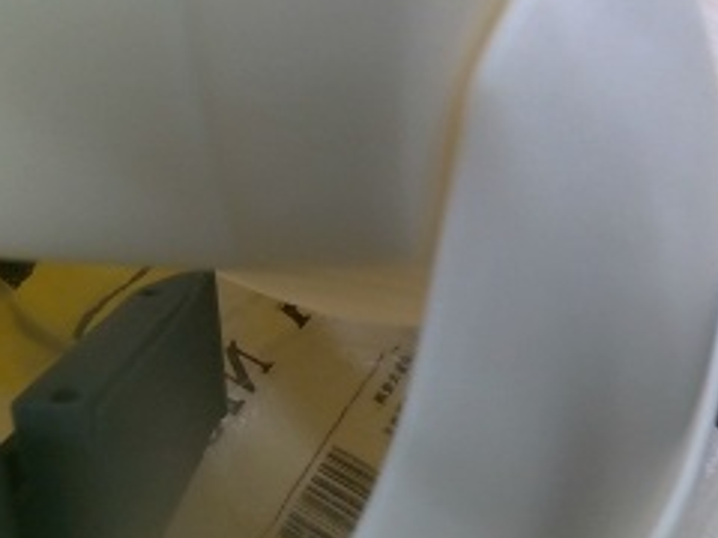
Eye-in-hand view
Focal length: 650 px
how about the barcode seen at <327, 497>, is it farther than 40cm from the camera Nope
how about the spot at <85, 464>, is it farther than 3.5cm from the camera Yep
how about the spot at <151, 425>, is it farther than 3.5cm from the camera Yep
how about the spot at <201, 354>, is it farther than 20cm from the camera Nope
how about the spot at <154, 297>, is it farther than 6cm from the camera Yep
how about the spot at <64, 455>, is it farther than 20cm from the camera Nope
